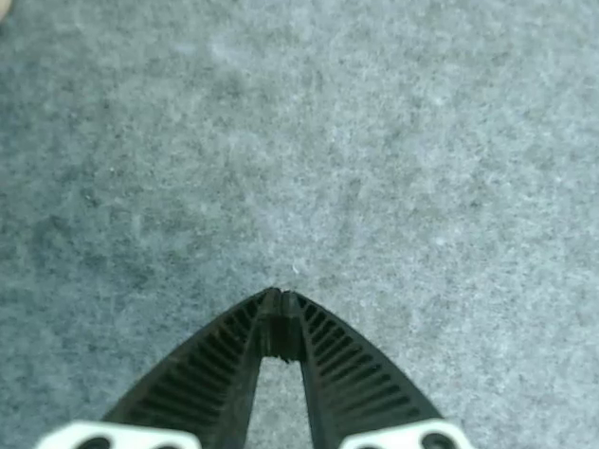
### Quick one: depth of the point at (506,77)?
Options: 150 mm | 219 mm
150 mm

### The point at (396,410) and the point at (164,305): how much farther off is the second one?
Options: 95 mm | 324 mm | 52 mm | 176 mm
52 mm

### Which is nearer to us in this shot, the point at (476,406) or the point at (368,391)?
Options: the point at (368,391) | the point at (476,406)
the point at (368,391)

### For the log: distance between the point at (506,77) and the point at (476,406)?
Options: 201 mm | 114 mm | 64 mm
114 mm

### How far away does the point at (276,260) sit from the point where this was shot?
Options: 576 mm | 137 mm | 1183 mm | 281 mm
137 mm

